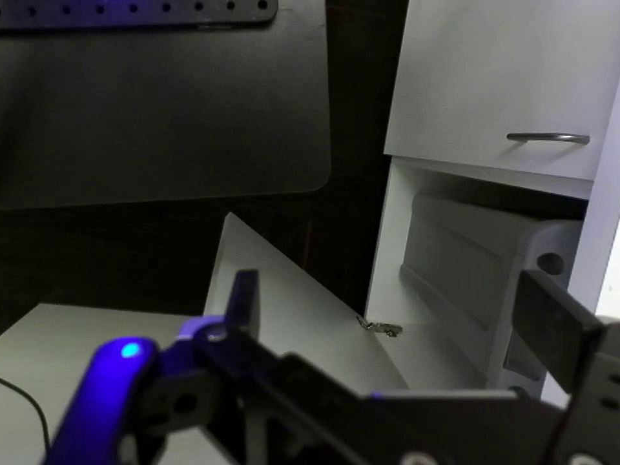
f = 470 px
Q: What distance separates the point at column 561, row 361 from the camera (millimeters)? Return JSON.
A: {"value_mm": 135}
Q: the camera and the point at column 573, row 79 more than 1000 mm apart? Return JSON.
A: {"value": false}
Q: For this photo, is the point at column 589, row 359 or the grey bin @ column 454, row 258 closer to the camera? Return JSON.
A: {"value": "point at column 589, row 359"}
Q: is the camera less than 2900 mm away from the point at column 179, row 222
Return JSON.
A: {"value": true}
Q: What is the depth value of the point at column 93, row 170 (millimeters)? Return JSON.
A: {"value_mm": 421}
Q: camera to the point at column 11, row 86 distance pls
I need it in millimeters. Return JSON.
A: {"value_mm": 399}
